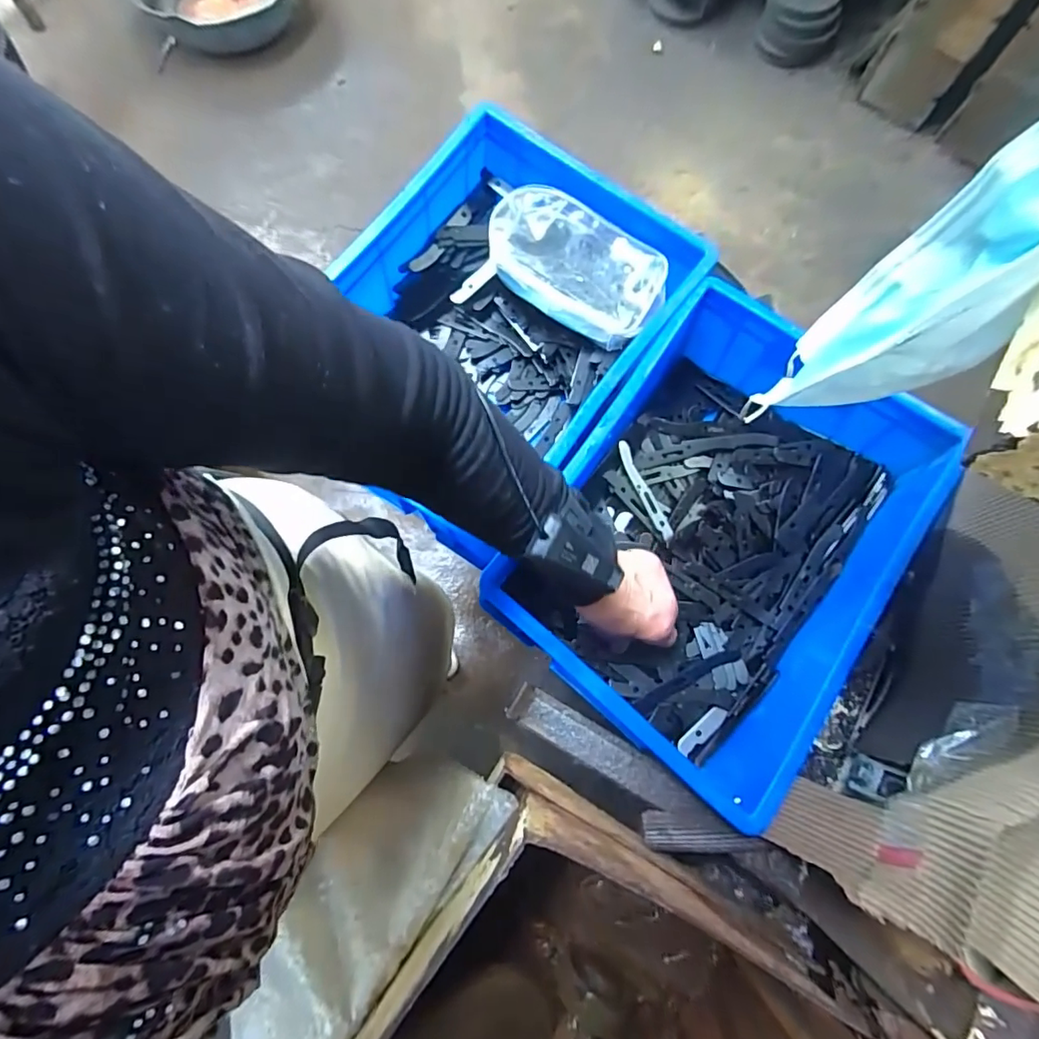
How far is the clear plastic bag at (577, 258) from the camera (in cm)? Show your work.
Endpoints: (493, 209), (654, 312)
Real span ≈ 20.7 cm
Span in pixels = √((654 − 493)² + (312 − 209)²) = 191 px
Focal length ≈ 530 px
Depth = focal length × real span ÷ span in pixels = 530 × 20.7 ÷ 191 = 57.4 cm
